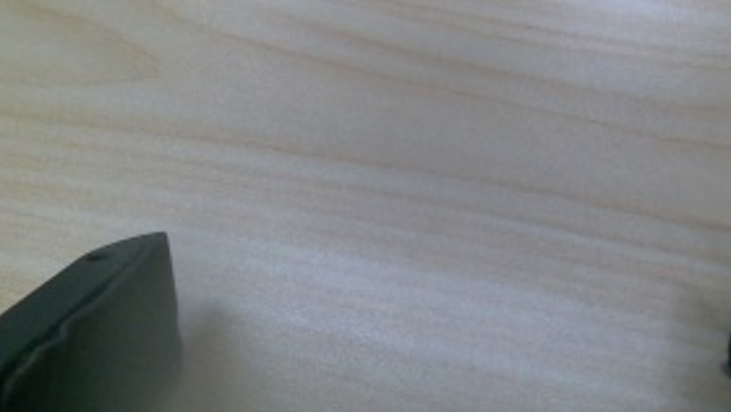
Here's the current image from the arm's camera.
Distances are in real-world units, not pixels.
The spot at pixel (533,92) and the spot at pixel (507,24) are 2.3 cm apart.
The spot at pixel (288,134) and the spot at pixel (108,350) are 8.1 cm apart.
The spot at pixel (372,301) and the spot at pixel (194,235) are 4.6 cm apart.
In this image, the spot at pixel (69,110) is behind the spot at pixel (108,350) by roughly 7.8 cm.
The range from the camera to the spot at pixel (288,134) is 14.8 cm.
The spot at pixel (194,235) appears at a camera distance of 13.8 cm.
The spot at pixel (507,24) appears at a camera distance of 15.7 cm.
